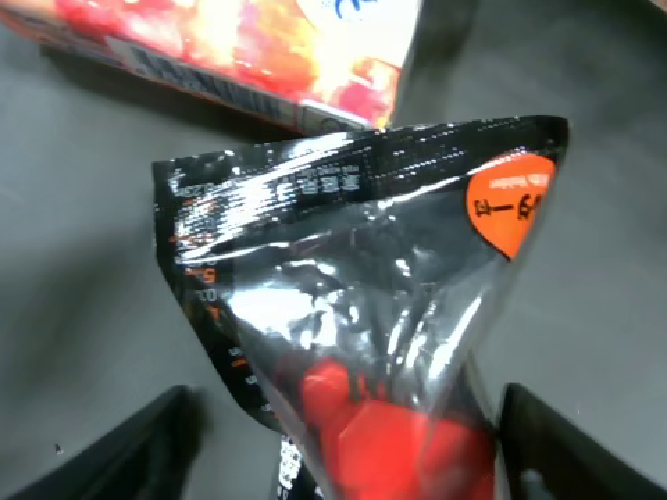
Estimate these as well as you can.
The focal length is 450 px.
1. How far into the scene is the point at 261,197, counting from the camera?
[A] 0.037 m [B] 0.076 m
B
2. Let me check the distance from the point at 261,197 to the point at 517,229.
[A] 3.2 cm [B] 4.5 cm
B
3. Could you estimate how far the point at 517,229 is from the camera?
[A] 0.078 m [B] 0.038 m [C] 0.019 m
A
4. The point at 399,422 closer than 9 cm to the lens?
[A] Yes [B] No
A
